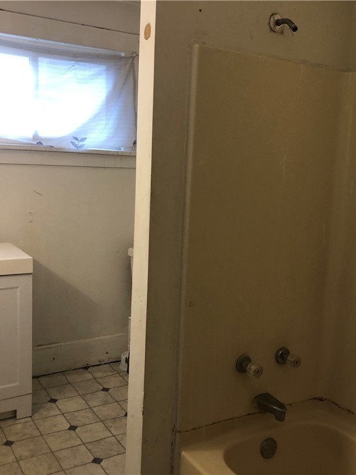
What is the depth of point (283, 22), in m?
1.83
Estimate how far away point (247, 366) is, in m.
2.02
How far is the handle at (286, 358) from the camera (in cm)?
215.8
